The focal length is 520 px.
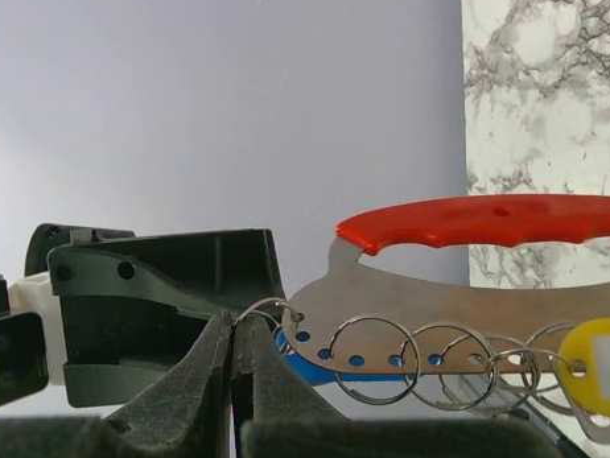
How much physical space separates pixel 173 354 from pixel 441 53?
2.031ft

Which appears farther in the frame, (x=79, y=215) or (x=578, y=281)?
(x=79, y=215)

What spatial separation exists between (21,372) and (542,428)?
0.479 metres

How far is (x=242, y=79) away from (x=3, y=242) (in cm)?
42.4

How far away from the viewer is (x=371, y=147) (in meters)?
0.729

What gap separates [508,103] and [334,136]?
0.791ft

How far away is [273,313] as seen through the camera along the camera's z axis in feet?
0.556

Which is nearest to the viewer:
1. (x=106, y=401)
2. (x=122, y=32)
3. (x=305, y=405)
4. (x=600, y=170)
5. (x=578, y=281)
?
(x=305, y=405)

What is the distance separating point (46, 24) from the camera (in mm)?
712

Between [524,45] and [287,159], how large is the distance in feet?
1.067

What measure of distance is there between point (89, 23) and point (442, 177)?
0.533 meters

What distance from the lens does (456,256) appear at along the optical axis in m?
0.739

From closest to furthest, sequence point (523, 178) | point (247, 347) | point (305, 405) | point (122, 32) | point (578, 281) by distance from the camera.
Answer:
point (305, 405)
point (247, 347)
point (578, 281)
point (523, 178)
point (122, 32)

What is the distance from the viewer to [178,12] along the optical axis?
0.714 m

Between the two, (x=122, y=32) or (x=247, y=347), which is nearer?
(x=247, y=347)

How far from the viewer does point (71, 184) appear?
72.9cm

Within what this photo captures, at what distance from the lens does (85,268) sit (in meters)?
0.217

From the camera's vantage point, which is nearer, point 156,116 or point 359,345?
point 359,345

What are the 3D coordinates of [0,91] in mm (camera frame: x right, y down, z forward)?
(-436, -197, 718)

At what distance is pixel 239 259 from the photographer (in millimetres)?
231

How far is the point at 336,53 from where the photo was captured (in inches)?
28.36

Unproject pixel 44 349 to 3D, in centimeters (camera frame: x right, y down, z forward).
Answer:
(-12.9, 5.9, 24.4)

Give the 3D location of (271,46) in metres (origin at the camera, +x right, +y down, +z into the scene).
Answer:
(-0.047, -0.246, 0.719)
